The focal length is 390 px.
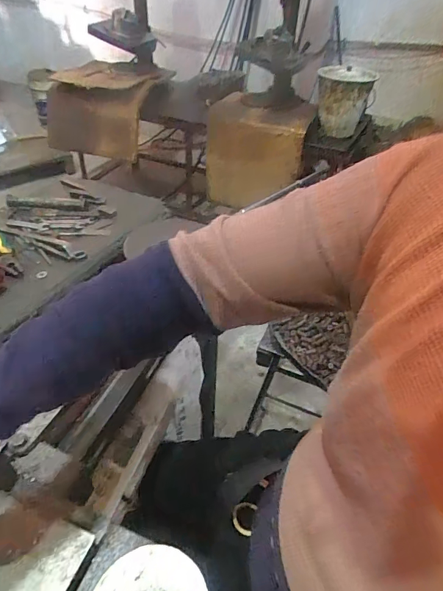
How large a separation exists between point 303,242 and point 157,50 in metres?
2.367

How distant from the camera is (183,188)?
2.769 meters

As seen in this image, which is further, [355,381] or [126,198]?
[126,198]

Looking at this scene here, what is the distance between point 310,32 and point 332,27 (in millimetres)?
374

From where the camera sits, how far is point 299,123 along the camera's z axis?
1724mm

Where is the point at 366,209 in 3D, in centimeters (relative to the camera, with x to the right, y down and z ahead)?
(9.8, -5.9, 26.8)

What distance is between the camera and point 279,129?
67.48 inches

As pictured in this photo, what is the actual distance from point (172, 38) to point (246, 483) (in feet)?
8.861

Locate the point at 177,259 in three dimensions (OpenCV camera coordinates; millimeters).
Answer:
(-36, -29, 321)

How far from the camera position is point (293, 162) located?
5.866 feet

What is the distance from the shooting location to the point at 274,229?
30.4cm

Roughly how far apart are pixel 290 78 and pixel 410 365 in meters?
2.014

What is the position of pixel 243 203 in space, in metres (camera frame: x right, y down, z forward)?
(0.120, -0.513, 2.193)

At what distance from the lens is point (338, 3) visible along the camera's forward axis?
2.118 m

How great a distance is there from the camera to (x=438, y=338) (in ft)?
0.706

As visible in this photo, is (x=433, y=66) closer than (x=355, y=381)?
No

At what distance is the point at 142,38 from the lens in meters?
2.087

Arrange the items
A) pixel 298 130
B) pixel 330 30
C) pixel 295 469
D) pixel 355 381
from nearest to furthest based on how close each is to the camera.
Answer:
pixel 355 381, pixel 295 469, pixel 298 130, pixel 330 30

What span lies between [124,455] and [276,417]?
93.8 cm

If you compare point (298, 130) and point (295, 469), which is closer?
point (295, 469)

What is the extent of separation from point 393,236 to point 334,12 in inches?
95.71

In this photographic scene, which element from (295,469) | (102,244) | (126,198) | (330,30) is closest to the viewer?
(295,469)

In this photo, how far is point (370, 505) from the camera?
257mm
